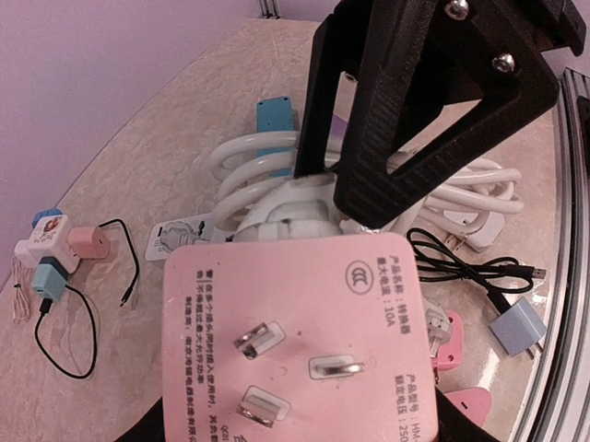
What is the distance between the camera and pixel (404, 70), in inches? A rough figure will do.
3 inches
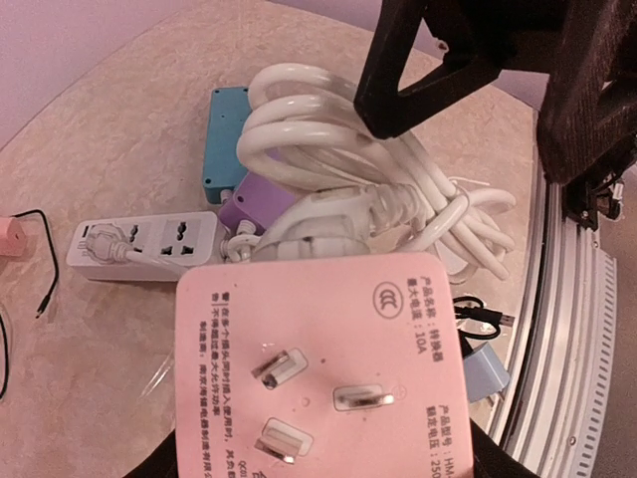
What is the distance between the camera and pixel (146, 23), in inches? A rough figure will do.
20 inches
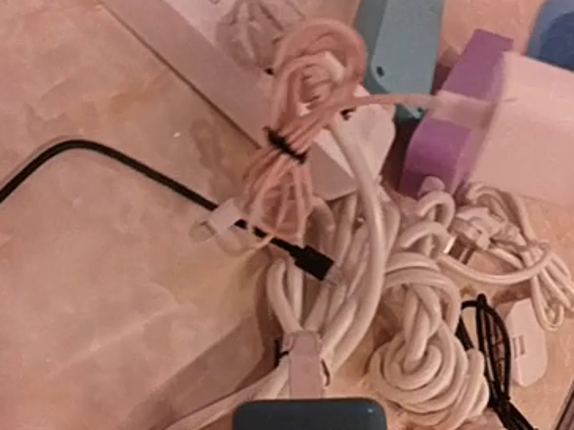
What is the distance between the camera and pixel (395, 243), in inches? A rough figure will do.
11 inches
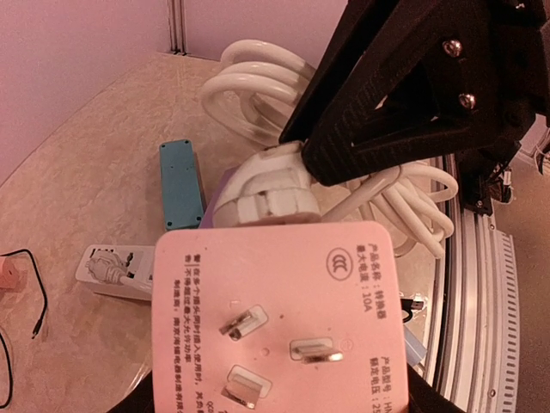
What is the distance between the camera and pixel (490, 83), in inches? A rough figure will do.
3 inches
